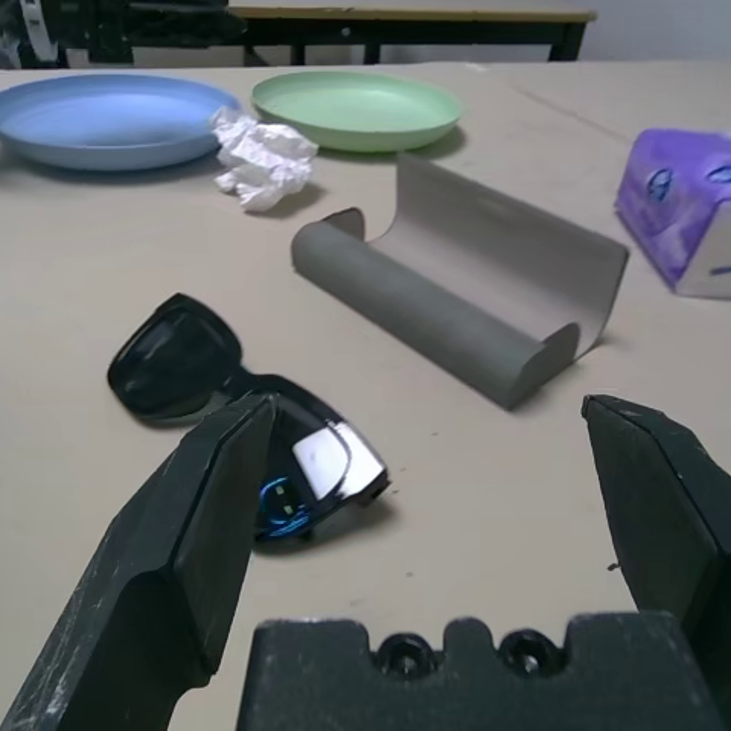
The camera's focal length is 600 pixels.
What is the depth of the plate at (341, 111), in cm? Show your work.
True size ≈ 18.2 cm
Endpoints: (259, 111), (460, 111)
Size in pixels = 460 - 259 = 201 px
Distance from the camera = focal length * true size / size in pixels = 600 * 18.2 / 201 = 54.3 cm
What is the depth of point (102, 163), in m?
0.405
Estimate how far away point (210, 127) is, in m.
0.404
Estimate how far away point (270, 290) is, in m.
0.316
